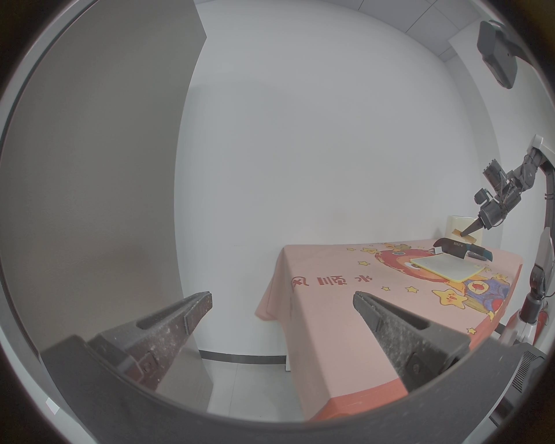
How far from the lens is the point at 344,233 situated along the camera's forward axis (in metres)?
0.66

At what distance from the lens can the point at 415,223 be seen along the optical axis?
2.225 ft

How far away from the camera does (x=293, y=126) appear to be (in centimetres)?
60.2

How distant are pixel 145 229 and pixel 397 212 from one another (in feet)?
3.34

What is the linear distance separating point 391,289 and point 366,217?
18.29 inches

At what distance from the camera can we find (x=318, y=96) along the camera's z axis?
1.936 ft

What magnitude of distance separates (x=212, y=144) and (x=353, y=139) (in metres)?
0.65

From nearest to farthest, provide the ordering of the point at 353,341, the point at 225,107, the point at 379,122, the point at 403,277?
the point at 353,341 → the point at 403,277 → the point at 225,107 → the point at 379,122

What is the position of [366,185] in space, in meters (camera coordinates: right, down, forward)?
(0.428, -0.169, 0.643)

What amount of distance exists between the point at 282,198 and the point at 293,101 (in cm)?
47.1

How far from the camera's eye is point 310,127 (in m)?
0.61

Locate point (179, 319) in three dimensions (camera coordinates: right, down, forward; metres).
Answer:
(-0.050, 0.051, 0.061)

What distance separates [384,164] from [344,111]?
333mm

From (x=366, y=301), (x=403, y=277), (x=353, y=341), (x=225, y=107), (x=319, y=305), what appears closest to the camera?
(x=366, y=301)

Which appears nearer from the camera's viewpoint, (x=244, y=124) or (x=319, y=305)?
(x=319, y=305)

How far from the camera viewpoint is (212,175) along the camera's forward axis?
0.60 m

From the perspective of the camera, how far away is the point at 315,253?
526 mm

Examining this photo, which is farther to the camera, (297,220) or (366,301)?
(297,220)

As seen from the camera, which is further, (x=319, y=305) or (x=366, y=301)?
(x=319, y=305)

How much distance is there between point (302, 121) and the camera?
60.2 cm

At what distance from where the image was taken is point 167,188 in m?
0.38

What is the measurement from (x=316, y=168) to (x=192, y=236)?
24.69 inches

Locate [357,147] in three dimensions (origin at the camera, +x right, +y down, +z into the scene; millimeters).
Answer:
(382, -352, 625)
